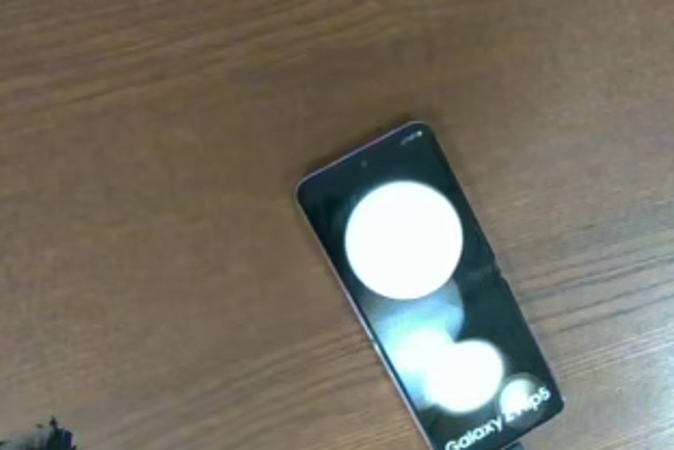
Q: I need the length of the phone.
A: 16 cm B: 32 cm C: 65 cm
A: A
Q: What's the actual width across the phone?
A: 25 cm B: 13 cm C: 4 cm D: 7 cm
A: D
